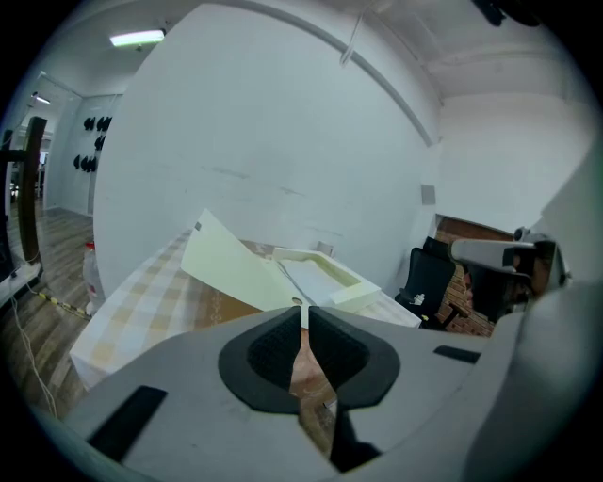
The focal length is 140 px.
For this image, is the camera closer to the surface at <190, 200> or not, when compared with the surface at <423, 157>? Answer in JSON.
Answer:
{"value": true}
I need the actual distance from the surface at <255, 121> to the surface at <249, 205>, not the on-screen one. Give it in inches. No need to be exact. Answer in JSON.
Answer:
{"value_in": 15}
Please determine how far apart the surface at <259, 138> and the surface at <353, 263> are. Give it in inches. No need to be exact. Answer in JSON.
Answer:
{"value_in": 38}
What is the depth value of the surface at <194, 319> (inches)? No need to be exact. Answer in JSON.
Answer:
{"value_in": 7}
